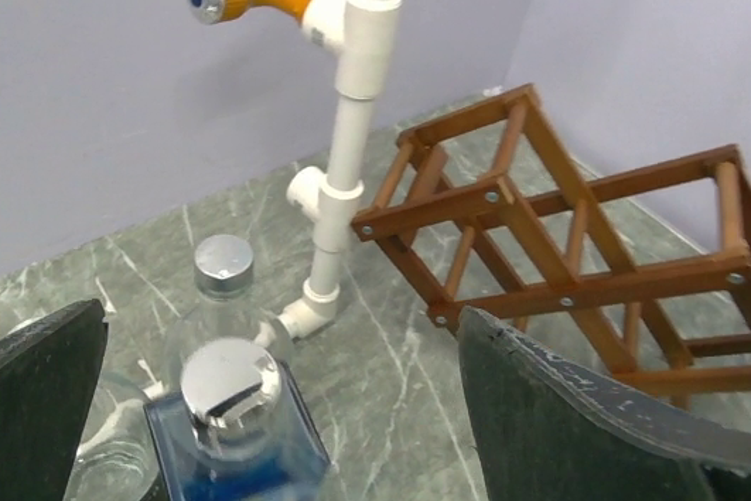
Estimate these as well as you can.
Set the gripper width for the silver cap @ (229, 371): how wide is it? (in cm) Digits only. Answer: 3.2
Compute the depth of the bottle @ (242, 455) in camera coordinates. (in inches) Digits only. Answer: 8.5
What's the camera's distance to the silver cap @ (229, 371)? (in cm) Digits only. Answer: 20.9
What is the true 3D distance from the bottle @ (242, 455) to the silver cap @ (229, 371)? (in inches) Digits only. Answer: 1.3
